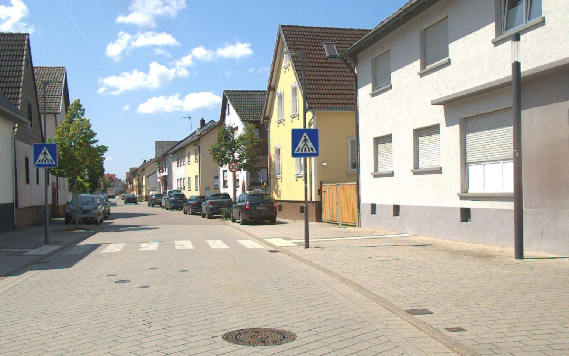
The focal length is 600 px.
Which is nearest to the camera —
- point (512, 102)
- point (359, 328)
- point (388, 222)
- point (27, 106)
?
point (359, 328)

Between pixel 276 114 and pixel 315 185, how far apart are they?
23.8 feet

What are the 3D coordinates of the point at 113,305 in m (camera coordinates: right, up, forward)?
(-2.36, -1.67, 8.20)

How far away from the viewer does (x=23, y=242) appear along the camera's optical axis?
2021 centimetres

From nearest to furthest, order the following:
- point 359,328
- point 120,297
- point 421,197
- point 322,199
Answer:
1. point 359,328
2. point 120,297
3. point 421,197
4. point 322,199

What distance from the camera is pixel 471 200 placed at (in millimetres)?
15827

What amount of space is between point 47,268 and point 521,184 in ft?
33.5

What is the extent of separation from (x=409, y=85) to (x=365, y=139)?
14.1ft

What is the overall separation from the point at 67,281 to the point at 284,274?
3.87m

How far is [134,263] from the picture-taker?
1320 cm

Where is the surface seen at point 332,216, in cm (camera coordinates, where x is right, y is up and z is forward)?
(219, -169, 2723)

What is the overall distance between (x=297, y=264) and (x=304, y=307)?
4788 millimetres

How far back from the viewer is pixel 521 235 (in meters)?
12.1

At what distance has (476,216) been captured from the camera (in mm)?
15571

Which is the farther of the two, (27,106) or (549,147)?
(27,106)

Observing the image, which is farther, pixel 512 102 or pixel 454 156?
pixel 454 156

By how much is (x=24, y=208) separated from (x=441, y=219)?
20.1 metres

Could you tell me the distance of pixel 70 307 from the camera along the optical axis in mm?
8102

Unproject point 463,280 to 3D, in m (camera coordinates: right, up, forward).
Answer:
(2.95, -1.60, 9.72)

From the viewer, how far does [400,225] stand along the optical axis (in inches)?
795

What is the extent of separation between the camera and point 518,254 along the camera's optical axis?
505 inches

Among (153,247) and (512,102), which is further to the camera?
(153,247)

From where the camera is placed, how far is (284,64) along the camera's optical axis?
1287 inches
